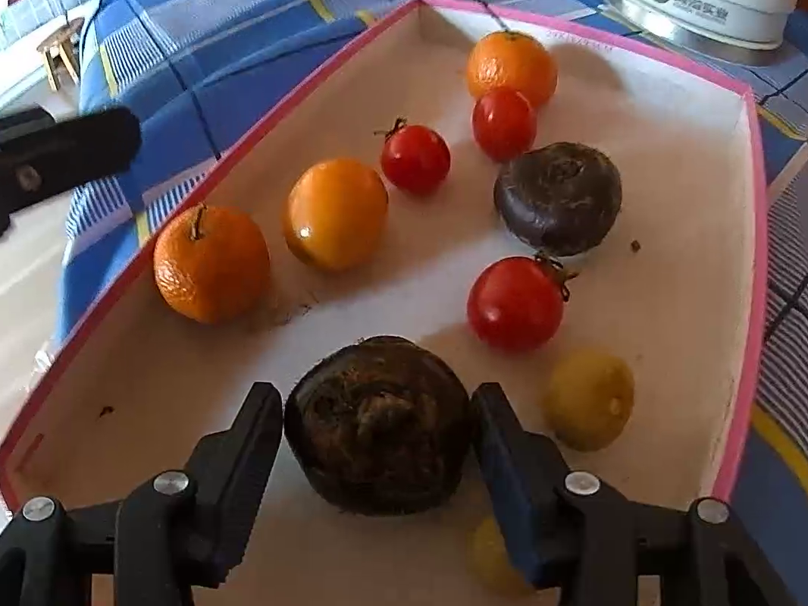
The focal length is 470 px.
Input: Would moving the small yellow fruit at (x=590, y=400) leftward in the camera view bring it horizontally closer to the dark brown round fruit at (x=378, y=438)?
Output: yes
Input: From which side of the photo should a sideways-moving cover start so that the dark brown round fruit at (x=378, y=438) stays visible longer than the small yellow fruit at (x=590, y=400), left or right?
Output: right
